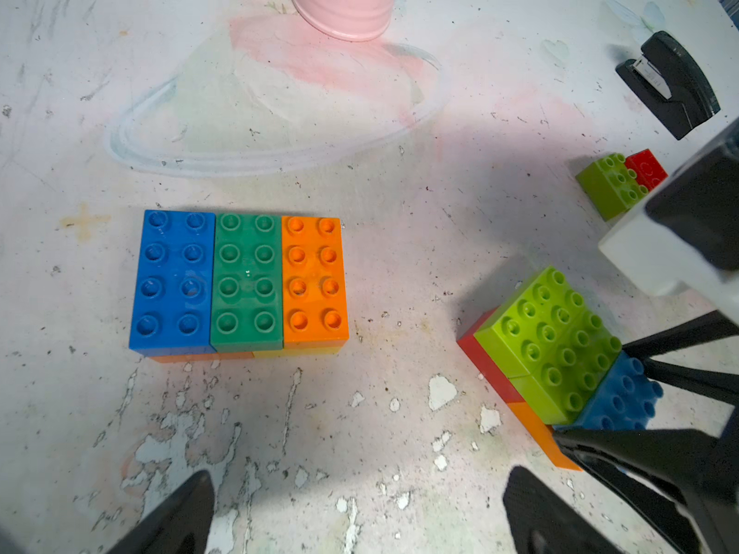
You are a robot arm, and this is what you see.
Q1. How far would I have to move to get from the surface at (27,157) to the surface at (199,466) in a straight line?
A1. Looks like 0.198 metres.

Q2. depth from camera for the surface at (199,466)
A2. Its depth is about 0.149 metres.

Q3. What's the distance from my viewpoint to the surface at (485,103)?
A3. The surface at (485,103) sits about 0.299 metres away.

